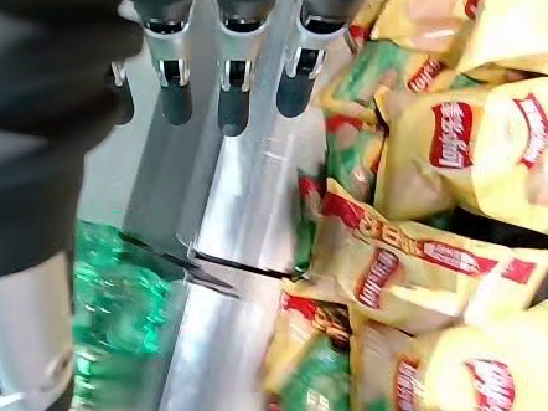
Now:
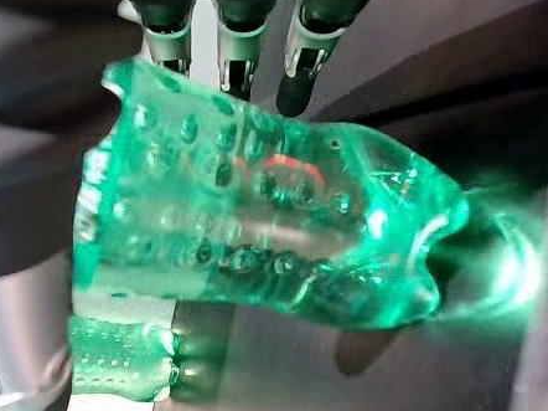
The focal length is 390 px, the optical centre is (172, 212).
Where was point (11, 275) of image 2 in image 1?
on the gripper
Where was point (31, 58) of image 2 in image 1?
on the gripper
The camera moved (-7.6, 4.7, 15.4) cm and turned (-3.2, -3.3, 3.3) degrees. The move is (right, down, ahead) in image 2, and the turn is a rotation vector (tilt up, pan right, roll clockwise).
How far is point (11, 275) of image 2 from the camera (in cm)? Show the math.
In image 1: it moves with the camera, so can't triangulate
Depth by eye ≈ 6.2 cm
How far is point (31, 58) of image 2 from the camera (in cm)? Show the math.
In image 1: it moves with the camera, so can't triangulate
Depth by eye ≈ 4.5 cm
